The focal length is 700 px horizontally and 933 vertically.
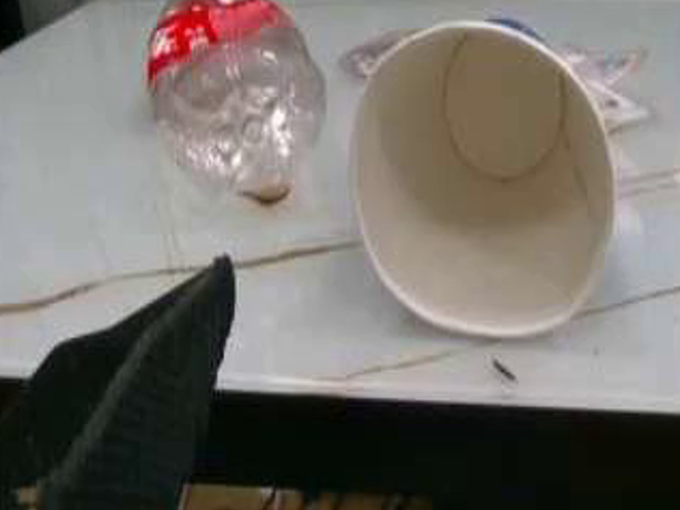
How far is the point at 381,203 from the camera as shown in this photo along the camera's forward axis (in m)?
0.256

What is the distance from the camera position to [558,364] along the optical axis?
233 mm

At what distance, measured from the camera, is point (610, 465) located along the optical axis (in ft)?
0.744

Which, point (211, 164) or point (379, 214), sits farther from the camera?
point (211, 164)

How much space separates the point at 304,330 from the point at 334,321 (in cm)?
1.2

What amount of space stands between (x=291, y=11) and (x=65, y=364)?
524 mm

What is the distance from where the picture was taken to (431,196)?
0.274m

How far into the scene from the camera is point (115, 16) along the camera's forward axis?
612mm

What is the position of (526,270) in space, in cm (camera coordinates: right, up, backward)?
(7.4, -0.4, -26.7)

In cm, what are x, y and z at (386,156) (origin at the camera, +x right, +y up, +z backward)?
(1.8, 2.7, -25.5)

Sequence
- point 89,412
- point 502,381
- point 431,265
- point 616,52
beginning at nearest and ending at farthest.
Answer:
point 89,412, point 502,381, point 431,265, point 616,52

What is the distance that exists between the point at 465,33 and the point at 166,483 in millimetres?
163

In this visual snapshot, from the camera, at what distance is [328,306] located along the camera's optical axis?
27.3 centimetres

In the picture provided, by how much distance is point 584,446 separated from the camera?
0.739ft

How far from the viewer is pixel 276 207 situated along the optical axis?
336 millimetres

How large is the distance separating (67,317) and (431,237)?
0.462 ft

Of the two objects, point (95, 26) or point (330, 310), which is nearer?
point (330, 310)
